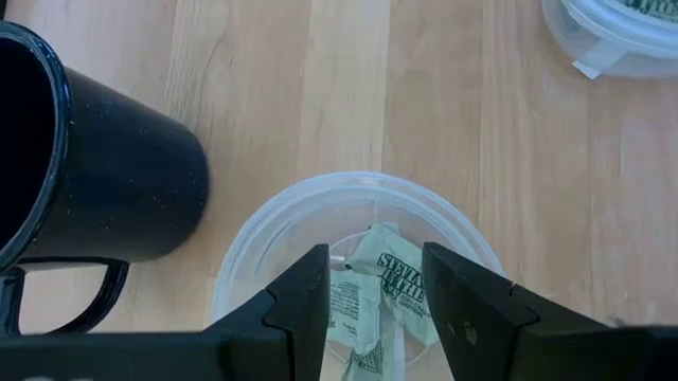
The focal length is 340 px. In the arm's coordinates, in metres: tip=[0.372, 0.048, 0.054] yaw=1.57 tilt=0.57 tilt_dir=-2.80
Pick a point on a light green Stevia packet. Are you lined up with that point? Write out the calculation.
Light green Stevia packet: at (387, 257)
Where the gripper would land: (388, 256)
Offset right in the image ≈ -0.001 m
Offset up in the image ≈ -0.001 m
Image right, in the arm's axes = (cos(yaw), sin(yaw)) = (cos(1.57), sin(1.57)) = (0.001, 1.000)
Image up, in the arm's axes = (-sin(yaw), cos(yaw)) = (-1.000, 0.001)
Move = offset right × image right + offset up × image up = -0.001 × (0.001, 1.000) + (-0.001) × (-1.000, 0.001) = (0.001, -0.001) m
Target = tip + move = (0.372, 0.048) + (0.001, -0.001) = (0.373, 0.047) m
Distance to move = √(0.001² + (-0.001)²) = 0.001 m
Lined up (within 0.02 m)? 0.001 < 0.02, so yes
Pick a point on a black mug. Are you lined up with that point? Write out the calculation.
Black mug: at (104, 185)
Where the gripper would land: (388, 256)
Offset right in the image ≈ -0.104 m
Offset up in the image ≈ 0.027 m
Image right, in the arm's axes = (cos(yaw), sin(yaw)) = (cos(1.57), sin(1.57)) = (0.001, 1.000)
Image up, in the arm's axes = (-sin(yaw), cos(yaw)) = (-1.000, 0.001)
Move = offset right × image right + offset up × image up = -0.104 × (0.001, 1.000) + 0.027 × (-1.000, 0.001) = (-0.027, -0.104) m
Target = tip + move = (0.372, 0.048) + (-0.027, -0.104) = (0.345, -0.056) m
Distance to move = √((-0.027)² + (-0.104)²) = 0.107 m
Lined up (within 0.02 m)? 0.107 ≥ 0.02, so no
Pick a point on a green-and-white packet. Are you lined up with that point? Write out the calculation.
Green-and-white packet: at (354, 287)
Where the gripper would land: (388, 256)
Offset right in the image ≈ -0.015 m
Offset up in the image ≈ -0.014 m
Image right, in the arm's axes = (cos(yaw), sin(yaw)) = (cos(1.57), sin(1.57)) = (0.001, 1.000)
Image up, in the arm's axes = (-sin(yaw), cos(yaw)) = (-1.000, 0.001)
Move = offset right × image right + offset up × image up = -0.015 × (0.001, 1.000) + (-0.014) × (-1.000, 0.001) = (0.014, -0.015) m
Target = tip + move = (0.372, 0.048) + (0.014, -0.015) = (0.386, 0.033) m
Distance to move = √(0.014² + (-0.015)²) = 0.021 m
Lined up (within 0.02 m)? 0.021 ≥ 0.02, so no
